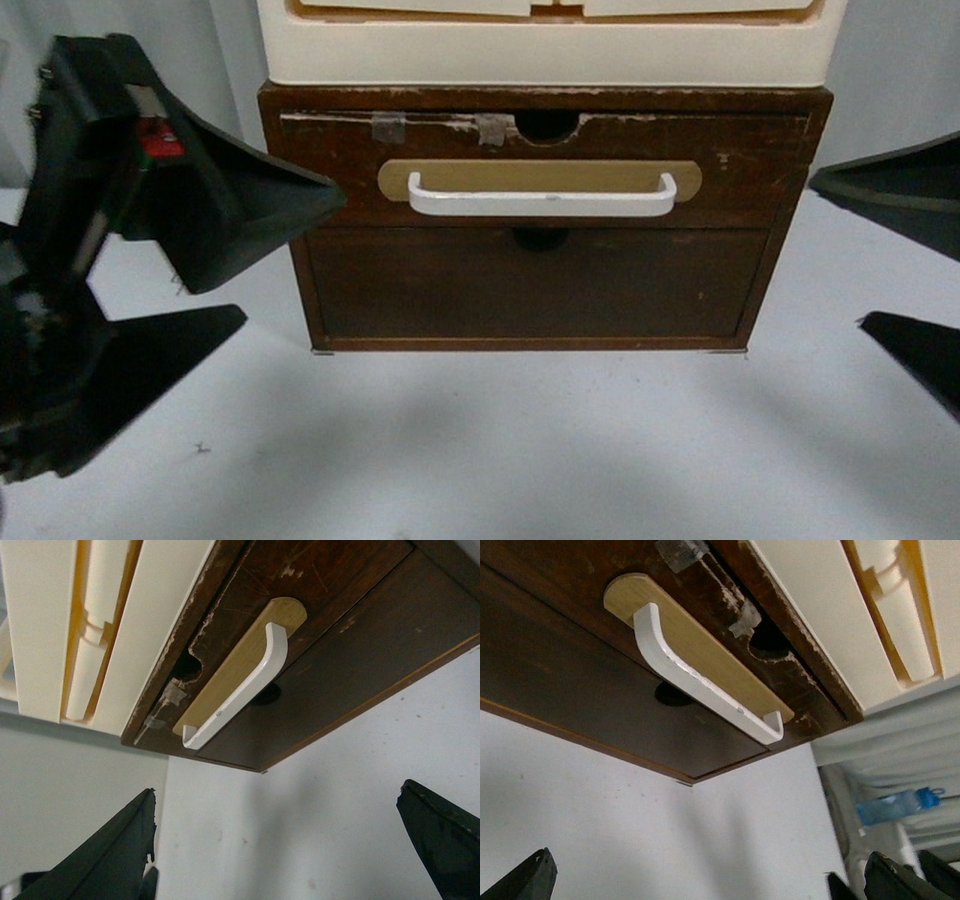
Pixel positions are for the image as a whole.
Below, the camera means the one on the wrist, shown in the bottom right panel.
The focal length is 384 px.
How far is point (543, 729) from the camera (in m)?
0.321
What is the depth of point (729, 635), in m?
0.231
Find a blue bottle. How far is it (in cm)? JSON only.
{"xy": [898, 807], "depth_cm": 92.9}
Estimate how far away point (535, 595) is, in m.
0.189
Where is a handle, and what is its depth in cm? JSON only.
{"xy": [696, 683], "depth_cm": 22.1}
